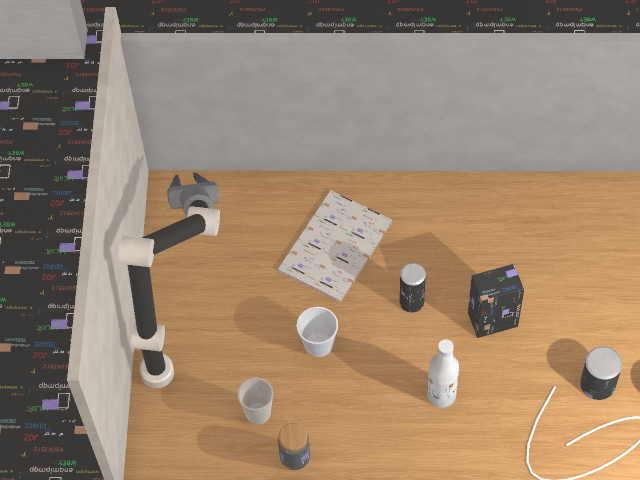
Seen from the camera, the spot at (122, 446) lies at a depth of 3.43 m.
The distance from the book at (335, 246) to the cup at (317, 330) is 0.21 m.
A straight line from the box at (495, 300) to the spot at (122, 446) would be 0.82 m long.
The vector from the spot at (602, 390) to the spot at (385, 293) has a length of 0.51 m.
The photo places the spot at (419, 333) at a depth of 3.59 m.
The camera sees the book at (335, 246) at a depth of 3.69 m.
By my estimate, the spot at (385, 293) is 3.64 m from the camera.
